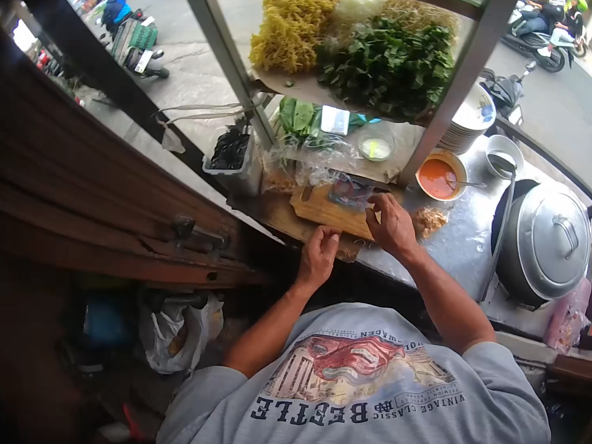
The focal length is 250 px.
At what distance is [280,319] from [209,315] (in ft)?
0.881

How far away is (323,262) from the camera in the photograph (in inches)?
18.64

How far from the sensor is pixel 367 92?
352 mm

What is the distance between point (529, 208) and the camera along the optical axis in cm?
44.8

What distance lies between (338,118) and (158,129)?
451 mm

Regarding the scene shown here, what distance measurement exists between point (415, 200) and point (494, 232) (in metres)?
0.257

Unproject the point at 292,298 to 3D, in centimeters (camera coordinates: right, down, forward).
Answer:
(-0.9, 14.6, 45.8)

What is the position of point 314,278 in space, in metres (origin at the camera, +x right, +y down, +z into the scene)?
(0.035, 0.110, 0.473)

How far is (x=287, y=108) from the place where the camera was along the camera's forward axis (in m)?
0.630

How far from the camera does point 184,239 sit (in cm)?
37.0

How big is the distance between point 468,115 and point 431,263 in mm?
409

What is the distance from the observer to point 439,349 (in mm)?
324

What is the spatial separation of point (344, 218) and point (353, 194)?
2.67 inches

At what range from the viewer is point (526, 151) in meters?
1.648

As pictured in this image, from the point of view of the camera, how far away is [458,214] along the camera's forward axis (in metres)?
0.581

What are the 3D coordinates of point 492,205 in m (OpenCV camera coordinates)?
(0.577, -0.043, 0.562)

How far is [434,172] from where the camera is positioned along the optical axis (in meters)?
0.586

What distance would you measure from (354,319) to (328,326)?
0.191 ft

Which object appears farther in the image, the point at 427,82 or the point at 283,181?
the point at 283,181

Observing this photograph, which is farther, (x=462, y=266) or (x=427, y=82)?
(x=462, y=266)
